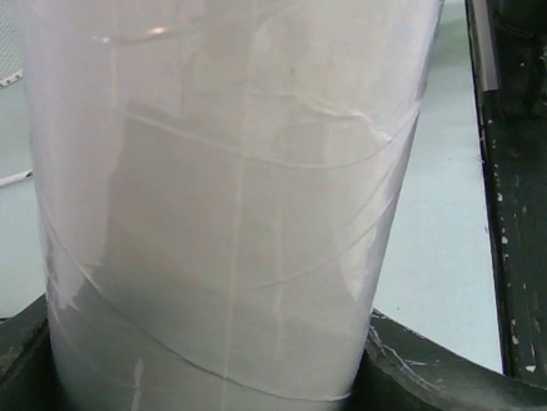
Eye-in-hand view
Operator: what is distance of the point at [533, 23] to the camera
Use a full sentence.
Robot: The point at [533, 23] lies at roughly 425 mm from the camera.
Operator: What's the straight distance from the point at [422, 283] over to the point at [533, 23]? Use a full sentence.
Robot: Taking depth into account, the point at [422, 283] and the point at [533, 23] are 219 mm apart.
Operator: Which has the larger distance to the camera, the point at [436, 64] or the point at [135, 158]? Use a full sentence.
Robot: Out of the point at [436, 64] and the point at [135, 158], the one further from the camera is the point at [436, 64].
